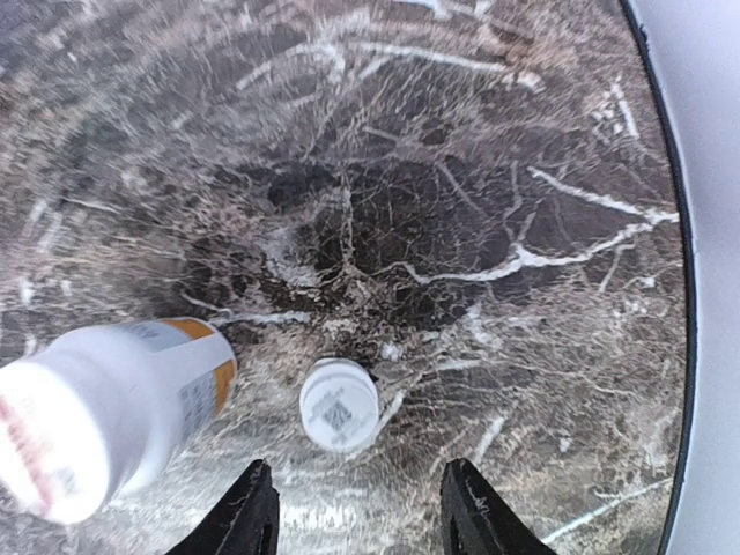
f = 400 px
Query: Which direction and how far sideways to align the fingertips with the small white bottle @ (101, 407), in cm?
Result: Roughly 5.6 centimeters to the left for the small white bottle @ (101, 407).
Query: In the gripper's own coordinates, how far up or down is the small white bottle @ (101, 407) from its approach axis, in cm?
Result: Roughly 3.2 centimeters up.
